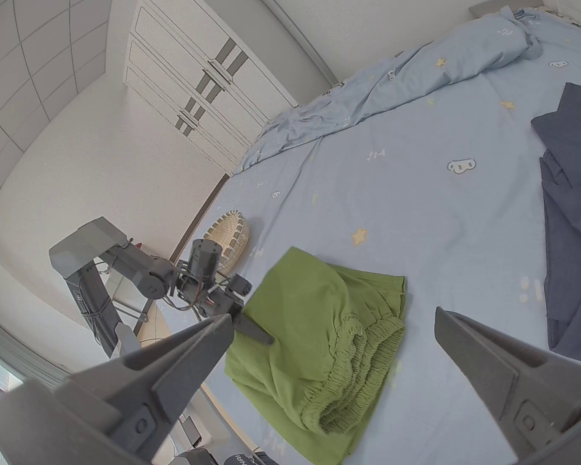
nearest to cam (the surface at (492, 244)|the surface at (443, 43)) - the surface at (492, 244)
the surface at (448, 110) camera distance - 39.4 cm
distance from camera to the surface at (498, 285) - 19.1 cm
